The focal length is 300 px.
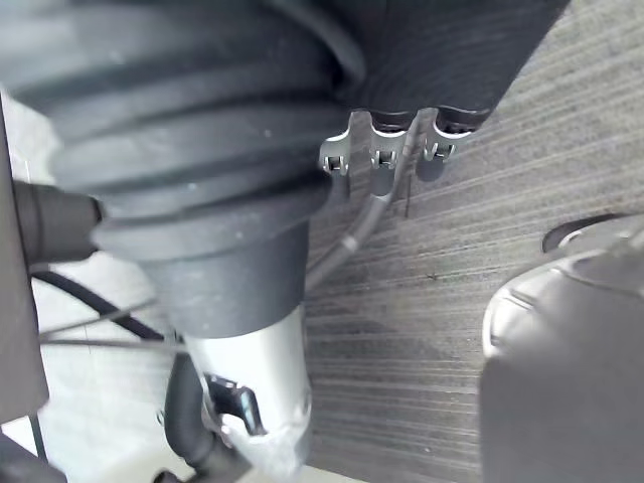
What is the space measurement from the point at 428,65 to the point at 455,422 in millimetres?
624

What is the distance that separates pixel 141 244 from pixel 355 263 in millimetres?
531

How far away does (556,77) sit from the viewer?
0.408 m

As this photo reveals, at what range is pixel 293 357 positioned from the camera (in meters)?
0.070

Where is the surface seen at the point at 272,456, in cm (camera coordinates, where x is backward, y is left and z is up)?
(-8.2, 1.1, -5.5)

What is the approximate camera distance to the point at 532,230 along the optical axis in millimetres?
450

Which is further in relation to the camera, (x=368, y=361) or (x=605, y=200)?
(x=368, y=361)

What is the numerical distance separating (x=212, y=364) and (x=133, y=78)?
0.054m

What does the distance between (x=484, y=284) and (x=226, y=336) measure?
51.7 centimetres

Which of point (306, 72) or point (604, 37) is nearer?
point (306, 72)

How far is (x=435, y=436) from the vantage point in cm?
56.5

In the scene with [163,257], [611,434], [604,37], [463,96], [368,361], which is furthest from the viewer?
[368,361]

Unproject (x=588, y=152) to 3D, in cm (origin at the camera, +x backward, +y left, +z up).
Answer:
(-40.8, -36.9, 13.6)

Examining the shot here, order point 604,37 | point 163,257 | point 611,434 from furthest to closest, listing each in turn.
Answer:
1. point 604,37
2. point 611,434
3. point 163,257

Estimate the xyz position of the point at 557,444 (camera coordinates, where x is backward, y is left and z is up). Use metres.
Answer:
(-0.146, -0.118, -0.093)

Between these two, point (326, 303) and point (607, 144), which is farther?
point (326, 303)

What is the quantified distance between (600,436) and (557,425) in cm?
2.6

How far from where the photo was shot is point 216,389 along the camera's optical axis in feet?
0.231

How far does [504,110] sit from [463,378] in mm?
432

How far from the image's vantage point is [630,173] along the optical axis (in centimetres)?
39.1

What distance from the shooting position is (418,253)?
523 mm

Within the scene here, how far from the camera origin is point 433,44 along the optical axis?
0.067 meters

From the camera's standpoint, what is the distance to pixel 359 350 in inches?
23.53
